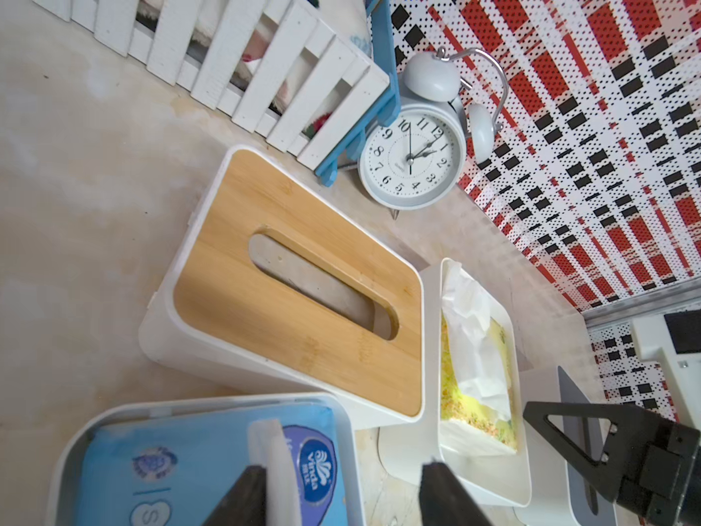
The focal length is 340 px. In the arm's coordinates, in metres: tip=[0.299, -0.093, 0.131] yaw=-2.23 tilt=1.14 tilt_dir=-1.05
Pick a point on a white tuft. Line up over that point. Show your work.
White tuft: pixel (274, 464)
Where the gripper would land: (194, 493)
Gap right in the picture ~ -0.019 m (measured in the arm's xy plane; from this camera angle, the point appears right of the landing spot)
Gap up in the picture ~ 0.005 m
Picture right, in the arm's axes = (cos(yaw), sin(yaw)) = (cos(-2.23), sin(-2.23)) = (-0.612, -0.790)
Picture up, in the arm's axes = (-sin(yaw), cos(yaw)) = (0.790, -0.612)
Move = gap right * picture right + gap up * picture up = -0.019 * (-0.612, -0.790) + 0.005 * (0.790, -0.612) = (0.016, 0.012) m
Goal = tip + move = (0.299, -0.093) + (0.016, 0.012) = (0.315, -0.081) m
Length of the move = sqrt(0.016**2 + 0.012**2) = 0.02000 m
Lined up before moving (within 0.02 m)? 0.02000 >= 0.02, so no
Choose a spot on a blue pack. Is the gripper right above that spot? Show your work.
Blue pack: pixel (190, 495)
Where the gripper would land: (194, 493)
Gap right in the picture ~ -0.021 m
Gap up in the picture ~ -0.002 m
Picture right, in the arm's axes = (cos(yaw), sin(yaw)) = (cos(-2.23), sin(-2.23)) = (-0.612, -0.790)
Picture up, in the arm's axes = (-sin(yaw), cos(yaw)) = (0.790, -0.612)
Move = gap right * picture right + gap up * picture up = -0.021 * (-0.612, -0.790) + (-0.002) * (0.790, -0.612) = (0.011, 0.018) m
Goal = tip + move = (0.299, -0.093) + (0.011, 0.018) = (0.310, -0.075) m
Length of the move = sqrt(0.011**2 + 0.018**2) = 0.021 m
Lined up (within 0.02 m)? 0.021 >= 0.02, so no
